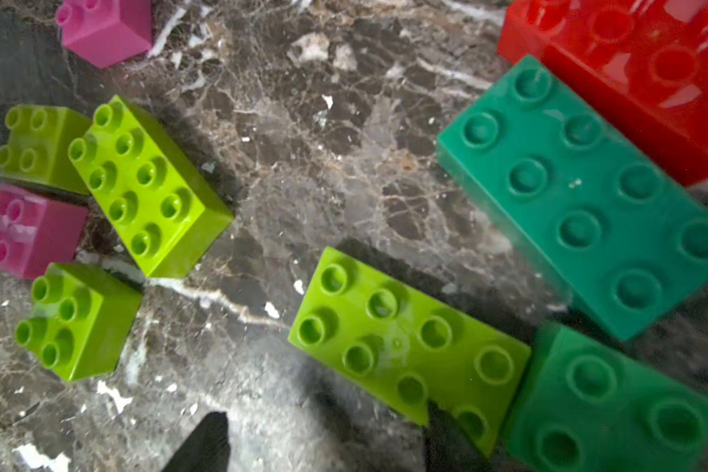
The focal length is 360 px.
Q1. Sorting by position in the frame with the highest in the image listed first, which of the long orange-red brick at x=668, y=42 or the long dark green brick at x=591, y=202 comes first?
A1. The long orange-red brick

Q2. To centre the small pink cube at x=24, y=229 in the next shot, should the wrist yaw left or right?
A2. Left

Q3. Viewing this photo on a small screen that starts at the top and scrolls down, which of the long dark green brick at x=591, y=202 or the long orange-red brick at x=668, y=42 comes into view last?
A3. The long dark green brick

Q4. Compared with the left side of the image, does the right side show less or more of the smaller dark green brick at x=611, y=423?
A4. More

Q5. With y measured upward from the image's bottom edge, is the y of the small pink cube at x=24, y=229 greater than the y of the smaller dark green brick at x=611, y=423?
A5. Yes

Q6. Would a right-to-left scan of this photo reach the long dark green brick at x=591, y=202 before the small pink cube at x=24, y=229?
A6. Yes

